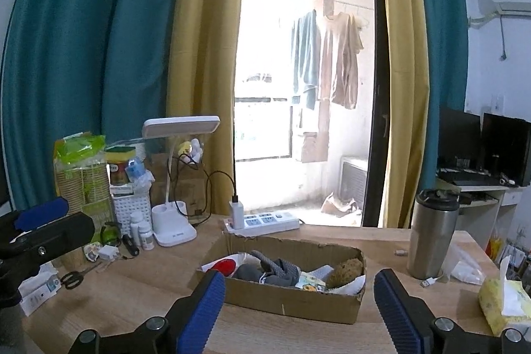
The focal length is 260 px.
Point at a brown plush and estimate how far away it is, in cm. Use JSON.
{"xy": [347, 271], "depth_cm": 38.4}
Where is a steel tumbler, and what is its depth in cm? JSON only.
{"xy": [433, 233], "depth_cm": 41.5}
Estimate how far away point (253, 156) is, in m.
2.54
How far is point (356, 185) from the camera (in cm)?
266.4
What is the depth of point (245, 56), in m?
1.79
